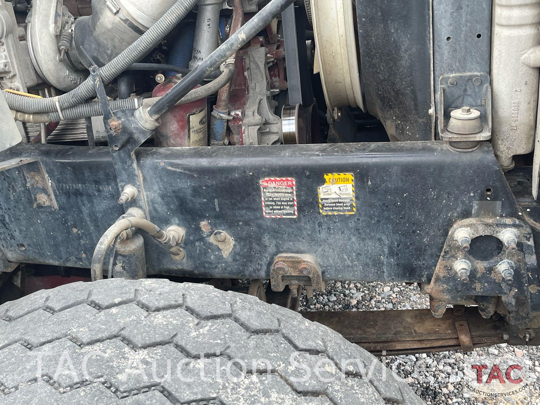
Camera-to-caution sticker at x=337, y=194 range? about 1.61m
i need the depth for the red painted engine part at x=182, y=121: about 1.77m
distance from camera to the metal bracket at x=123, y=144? about 1.68m
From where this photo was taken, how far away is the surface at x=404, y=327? about 1.95m
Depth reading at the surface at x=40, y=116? about 1.80m
